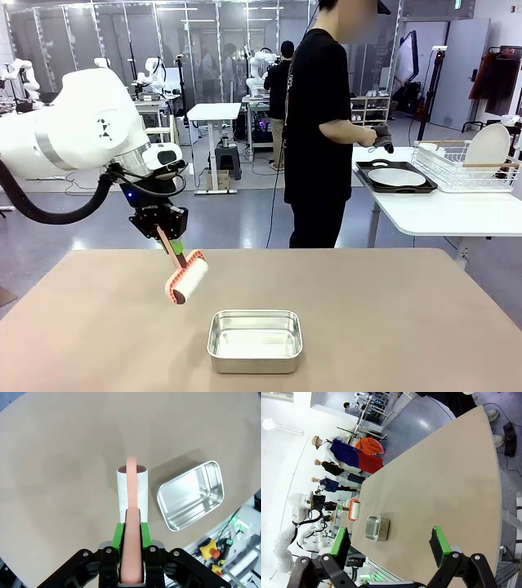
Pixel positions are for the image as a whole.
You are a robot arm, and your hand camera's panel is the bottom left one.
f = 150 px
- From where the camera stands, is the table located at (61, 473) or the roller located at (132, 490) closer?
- The roller.
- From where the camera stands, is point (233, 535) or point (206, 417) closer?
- Point (206, 417).
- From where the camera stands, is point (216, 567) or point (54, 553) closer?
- Point (54, 553).
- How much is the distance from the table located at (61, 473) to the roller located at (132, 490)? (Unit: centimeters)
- 20.9 centimetres.
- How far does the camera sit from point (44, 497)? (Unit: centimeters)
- 30.9 centimetres.
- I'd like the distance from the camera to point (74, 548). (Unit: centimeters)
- 35.2 centimetres.
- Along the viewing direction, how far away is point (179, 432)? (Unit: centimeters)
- 34.0 centimetres.
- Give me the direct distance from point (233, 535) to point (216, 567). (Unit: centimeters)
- 20.4 centimetres.
